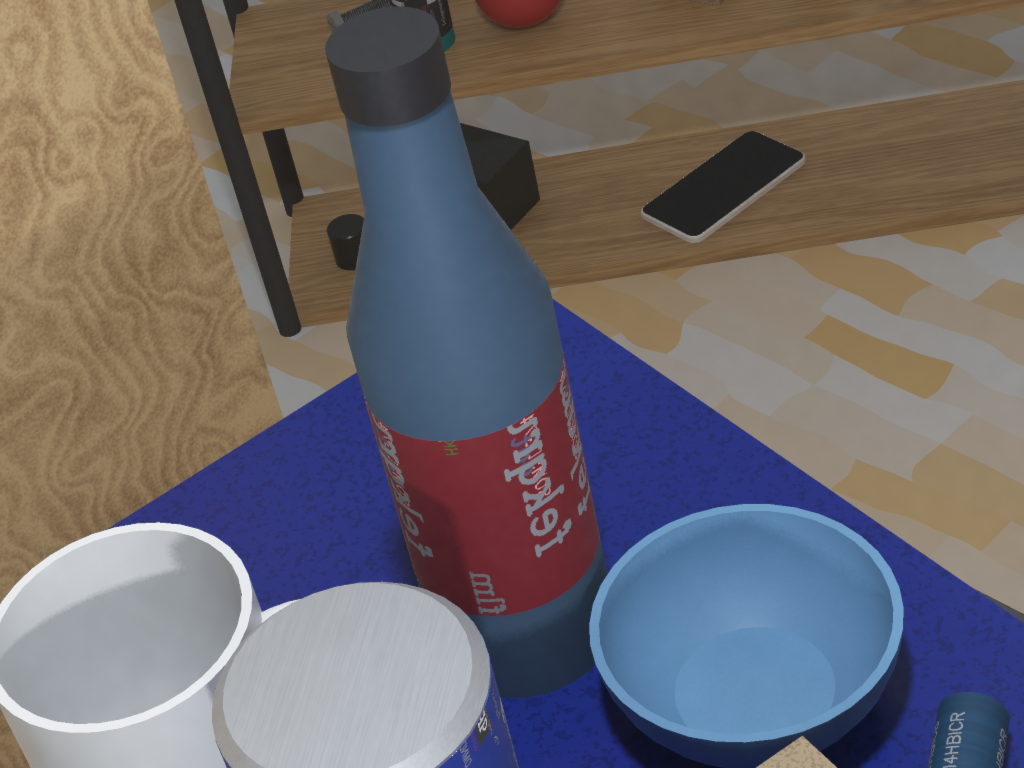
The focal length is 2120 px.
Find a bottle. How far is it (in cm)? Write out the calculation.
Position in the image: (463, 367)
Endpoints: (357, 372), (558, 331)
Size in the image = √((558 - 357)² + (372 - 331)²) = 205 px
Actual size ≈ 5.8 cm
Distance = focal length · actual size / size in the image = 2120 · 5.8 / 205 = 60.0 cm
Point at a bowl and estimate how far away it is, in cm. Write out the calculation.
Position in the image: (747, 632)
Endpoints: (599, 671), (900, 596)
Size in the image = √((900 - 599)² + (671 - 596)²) = 310 px
Actual size ≈ 9.3 cm
Distance = focal length · actual size / size in the image = 2120 · 9.3 / 310 = 63.6 cm
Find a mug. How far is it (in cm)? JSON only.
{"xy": [124, 648], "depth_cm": 66.8}
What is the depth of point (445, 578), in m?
0.647
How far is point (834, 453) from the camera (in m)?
1.756
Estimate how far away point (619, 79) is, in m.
2.211
